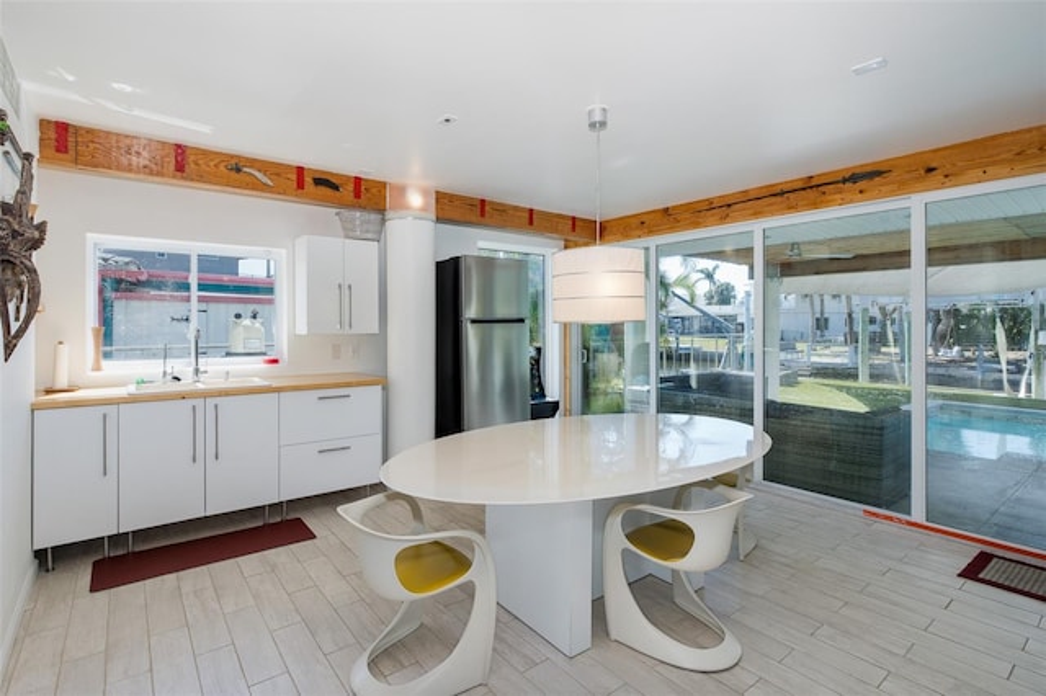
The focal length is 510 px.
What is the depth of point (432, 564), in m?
1.88
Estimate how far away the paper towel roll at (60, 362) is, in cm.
295.3
